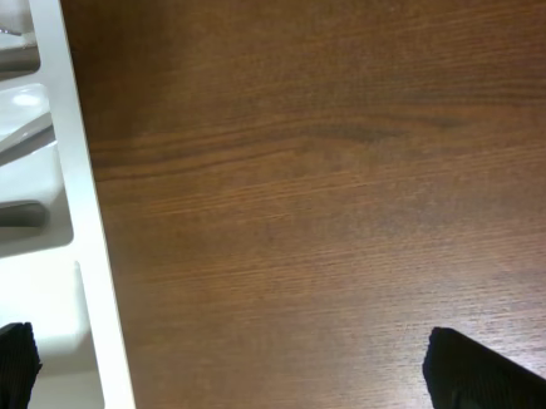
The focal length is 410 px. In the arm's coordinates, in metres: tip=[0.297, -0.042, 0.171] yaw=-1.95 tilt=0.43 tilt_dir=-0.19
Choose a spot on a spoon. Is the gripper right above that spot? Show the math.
Spoon: pixel (25, 215)
Going straight down, the gripper lands at: (251, 246)
Offset right in the image ≈ -0.163 m
Offset up in the image ≈ 0.019 m
Image right, in the arm's axes = (cos(yaw), sin(yaw)) = (cos(-1.95), sin(-1.95)) = (-0.370, -0.929)
Image up, in the arm's axes = (-sin(yaw), cos(yaw)) = (0.929, -0.370)
Move = offset right × image right + offset up × image up = -0.163 × (-0.370, -0.929) + 0.019 × (0.929, -0.370) = (0.078, 0.144) m
Goal = tip + move = (0.297, -0.042) + (0.078, 0.144) = (0.375, 0.102) m
Distance to move = √(0.078² + 0.144²) = 0.164 m
Lined up (within 0.02 m)? 0.164 ≥ 0.02, so no
